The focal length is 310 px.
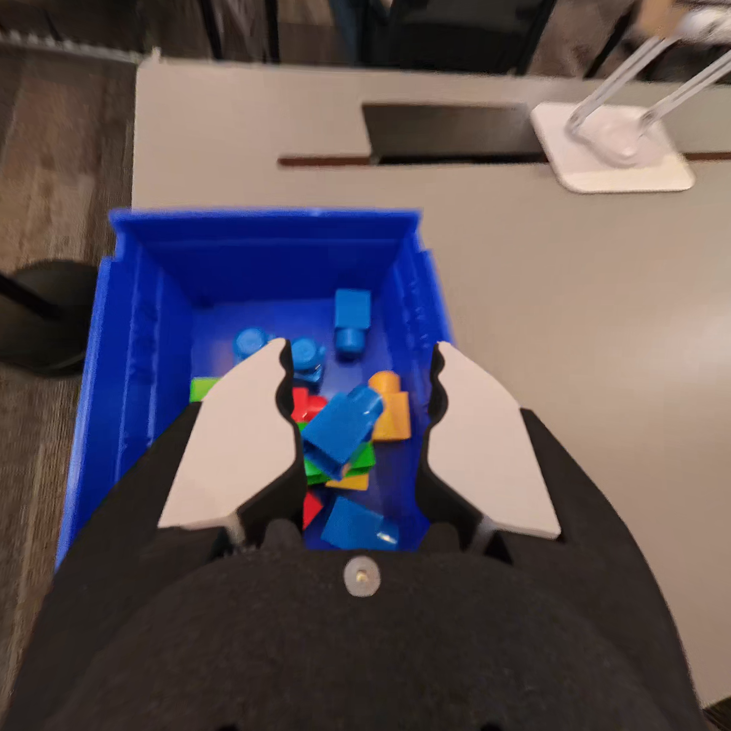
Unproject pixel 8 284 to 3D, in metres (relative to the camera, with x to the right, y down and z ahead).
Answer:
(-0.918, -0.207, 0.789)

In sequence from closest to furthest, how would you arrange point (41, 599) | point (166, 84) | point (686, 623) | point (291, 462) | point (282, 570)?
point (282, 570) < point (291, 462) < point (686, 623) < point (166, 84) < point (41, 599)

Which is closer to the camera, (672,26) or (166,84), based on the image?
(672,26)

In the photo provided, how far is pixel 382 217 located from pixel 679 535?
39.6 cm

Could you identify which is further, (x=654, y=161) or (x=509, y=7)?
(x=509, y=7)

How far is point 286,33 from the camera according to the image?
1.581 m

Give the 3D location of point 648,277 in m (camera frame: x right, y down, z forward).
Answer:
(0.358, -0.112, 0.388)

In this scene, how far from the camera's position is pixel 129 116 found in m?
1.293

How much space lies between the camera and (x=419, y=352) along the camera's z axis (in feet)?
0.796

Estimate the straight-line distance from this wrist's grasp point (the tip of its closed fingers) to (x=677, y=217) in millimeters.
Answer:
562

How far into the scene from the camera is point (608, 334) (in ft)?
1.155

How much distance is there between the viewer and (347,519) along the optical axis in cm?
22.3

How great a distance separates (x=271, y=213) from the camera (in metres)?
0.215

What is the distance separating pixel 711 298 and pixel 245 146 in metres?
0.610

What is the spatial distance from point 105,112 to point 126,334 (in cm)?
177.0

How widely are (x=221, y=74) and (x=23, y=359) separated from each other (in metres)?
1.003

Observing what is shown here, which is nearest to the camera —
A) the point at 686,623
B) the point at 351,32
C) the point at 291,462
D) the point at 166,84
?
the point at 291,462

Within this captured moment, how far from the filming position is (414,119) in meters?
0.419

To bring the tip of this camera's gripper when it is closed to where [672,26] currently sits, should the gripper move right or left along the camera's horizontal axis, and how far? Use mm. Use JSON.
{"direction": "right", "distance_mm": 285}

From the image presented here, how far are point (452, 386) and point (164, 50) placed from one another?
7.264 ft

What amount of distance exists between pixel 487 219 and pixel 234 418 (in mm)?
402

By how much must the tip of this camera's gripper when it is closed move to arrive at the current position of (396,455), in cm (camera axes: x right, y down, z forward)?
(2.9, 9.0, 13.1)

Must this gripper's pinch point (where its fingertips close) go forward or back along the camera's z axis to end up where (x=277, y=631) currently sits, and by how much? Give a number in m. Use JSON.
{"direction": "back", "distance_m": 0.100}

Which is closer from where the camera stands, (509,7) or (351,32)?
(509,7)

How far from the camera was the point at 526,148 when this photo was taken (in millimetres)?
432

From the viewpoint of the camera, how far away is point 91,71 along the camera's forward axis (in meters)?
1.344

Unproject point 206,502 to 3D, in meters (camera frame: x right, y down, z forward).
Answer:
(-0.033, 0.028, 0.063)
